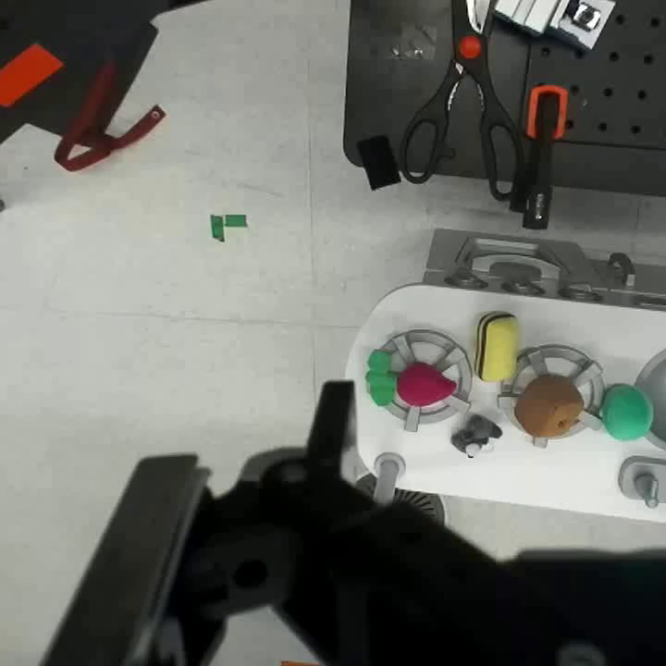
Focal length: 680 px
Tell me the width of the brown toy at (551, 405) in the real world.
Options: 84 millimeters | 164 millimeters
84 millimeters
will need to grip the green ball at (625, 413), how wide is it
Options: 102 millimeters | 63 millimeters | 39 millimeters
63 millimeters
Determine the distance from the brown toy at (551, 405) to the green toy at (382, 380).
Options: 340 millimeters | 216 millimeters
216 millimeters
